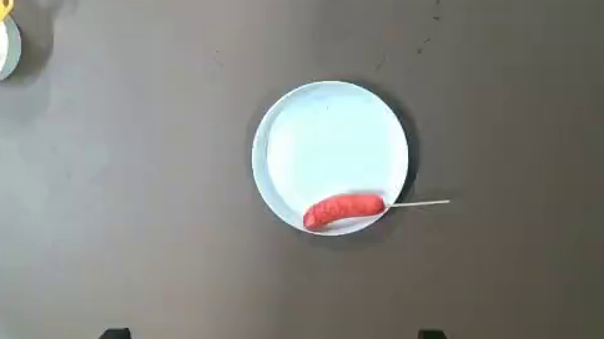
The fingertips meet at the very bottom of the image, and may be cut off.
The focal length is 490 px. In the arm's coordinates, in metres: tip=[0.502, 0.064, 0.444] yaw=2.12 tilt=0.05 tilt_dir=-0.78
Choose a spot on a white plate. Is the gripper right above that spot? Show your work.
White plate: at (330, 138)
Spot straight below the gripper: (317, 164)
Gap right in the image: about 0.015 m
Gap up in the image: about 0.031 m
Image right, in the arm's axes = (cos(yaw), sin(yaw)) = (cos(2.12), sin(2.12)) = (-0.522, 0.853)
Image up, in the arm's axes = (-sin(yaw), cos(yaw)) = (-0.853, -0.522)
Move = gap right * image right + gap up * image up = 0.015 * (-0.522, 0.853) + 0.031 * (-0.853, -0.522) = (-0.034, -0.003) m
Target = tip + move = (0.502, 0.064) + (-0.034, -0.003) = (0.468, 0.061) m
Length of the move = sqrt((-0.034)^2 + (-0.003)^2) = 0.034 m
Lined up (within 0.02 m)? 0.034 >= 0.02, so no
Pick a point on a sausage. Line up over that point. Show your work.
Sausage: at (343, 206)
Spot straight below the gripper: (317, 164)
Gap right in the image: about 0.031 m
Gap up in the image: about -0.047 m
Image right, in the arm's axes = (cos(yaw), sin(yaw)) = (cos(2.12), sin(2.12)) = (-0.522, 0.853)
Image up, in the arm's axes = (-sin(yaw), cos(yaw)) = (-0.853, -0.522)
Move = gap right * image right + gap up * image up = 0.031 * (-0.522, 0.853) + (-0.047) * (-0.853, -0.522) = (0.024, 0.051) m
Target = tip + move = (0.502, 0.064) + (0.024, 0.051) = (0.526, 0.115) m
Length of the move = sqrt(0.024^2 + 0.051^2) = 0.056 m
Lined up to begin with (within 0.02 m)? 0.056 >= 0.02, so no
